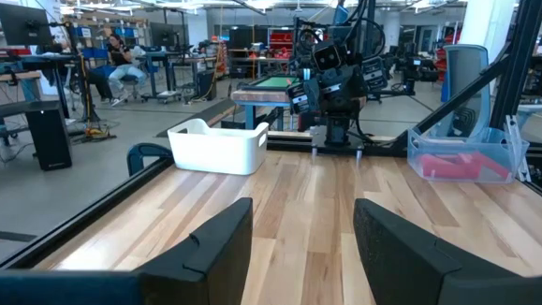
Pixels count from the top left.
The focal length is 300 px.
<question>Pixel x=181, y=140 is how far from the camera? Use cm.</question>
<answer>62.3 centimeters.</answer>
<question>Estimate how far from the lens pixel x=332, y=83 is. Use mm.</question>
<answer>592 millimeters.</answer>
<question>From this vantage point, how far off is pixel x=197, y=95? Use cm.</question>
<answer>497.5 centimeters.</answer>
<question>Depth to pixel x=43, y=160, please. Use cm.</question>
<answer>301.8 centimeters.</answer>
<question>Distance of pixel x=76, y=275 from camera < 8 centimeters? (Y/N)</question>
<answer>Y.</answer>
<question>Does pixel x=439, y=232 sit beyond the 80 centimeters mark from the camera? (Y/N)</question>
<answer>N.</answer>
